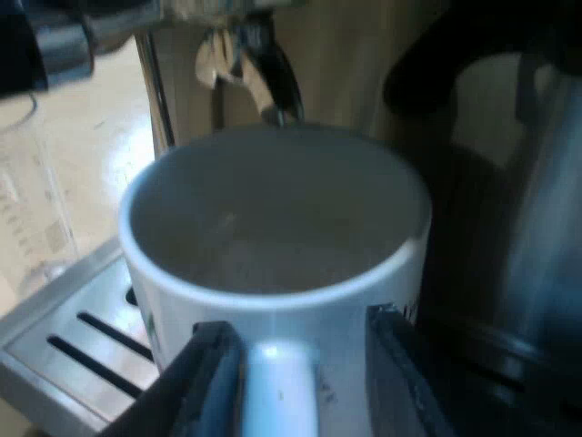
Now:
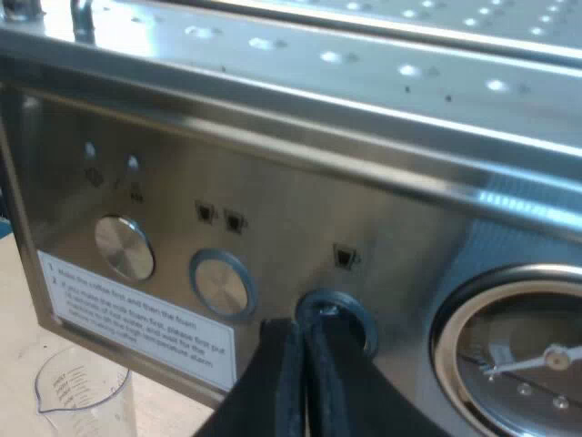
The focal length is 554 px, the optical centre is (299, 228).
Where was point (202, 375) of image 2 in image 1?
out of view
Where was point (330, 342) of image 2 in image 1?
on the gripper
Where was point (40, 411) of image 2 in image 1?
out of view
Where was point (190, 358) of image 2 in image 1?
out of view
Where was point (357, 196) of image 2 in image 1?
out of view
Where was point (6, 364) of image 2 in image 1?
out of view
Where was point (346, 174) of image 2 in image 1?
out of view
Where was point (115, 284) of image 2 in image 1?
out of view
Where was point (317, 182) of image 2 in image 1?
out of view
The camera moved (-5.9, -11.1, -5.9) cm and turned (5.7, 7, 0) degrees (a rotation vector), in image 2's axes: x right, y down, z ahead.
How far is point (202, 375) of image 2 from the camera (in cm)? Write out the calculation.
Match in image 1: out of view, so can't triangulate
Estimated depth: about 15.5 cm
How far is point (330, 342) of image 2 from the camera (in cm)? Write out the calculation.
Match in image 1: it moves with the camera, so can't triangulate
Estimated depth: about 10.2 cm
